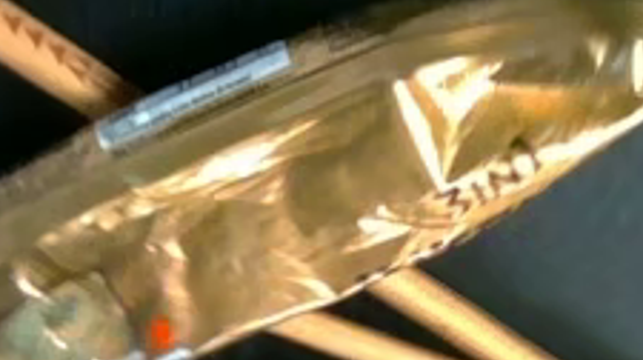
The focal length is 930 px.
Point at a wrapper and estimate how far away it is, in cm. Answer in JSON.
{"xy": [281, 178], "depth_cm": 13.3}
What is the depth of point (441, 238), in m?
0.145
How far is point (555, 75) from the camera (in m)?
0.136
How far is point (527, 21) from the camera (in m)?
0.133
